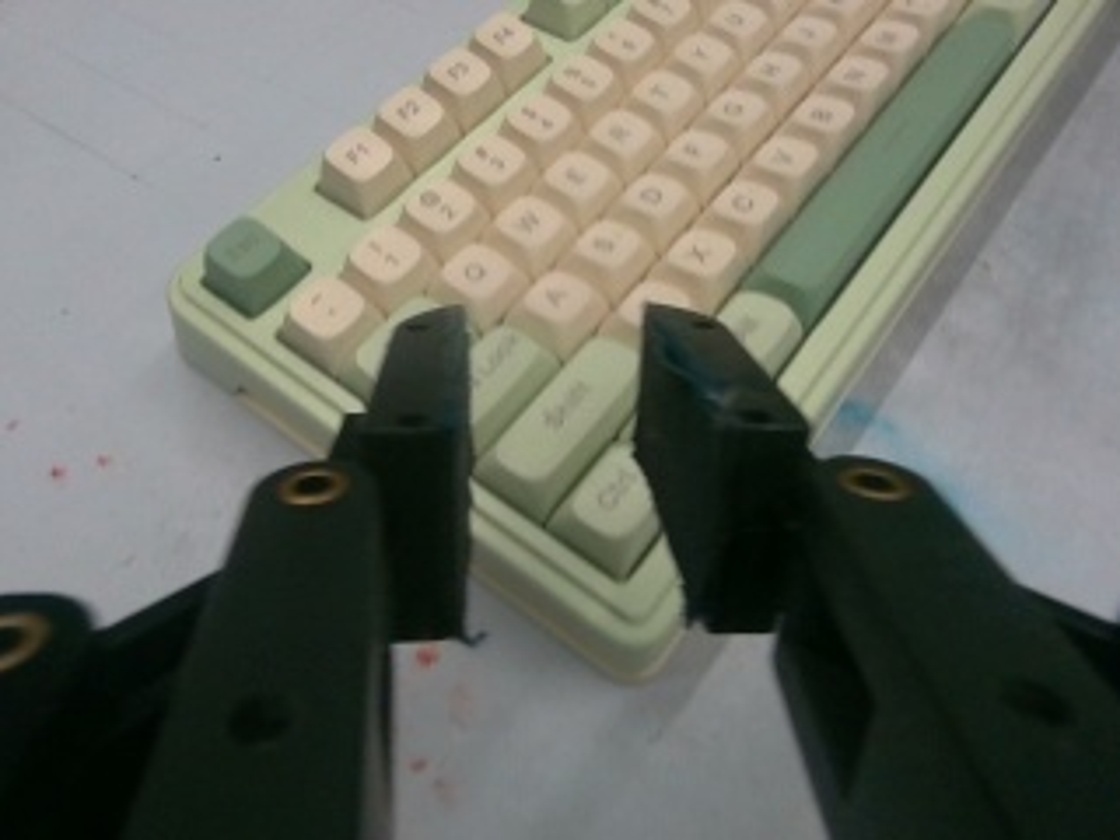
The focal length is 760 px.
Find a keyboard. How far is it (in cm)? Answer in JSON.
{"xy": [722, 159], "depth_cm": 18.4}
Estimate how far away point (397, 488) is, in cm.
8.3
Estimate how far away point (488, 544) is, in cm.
14.8
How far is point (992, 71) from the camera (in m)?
0.199
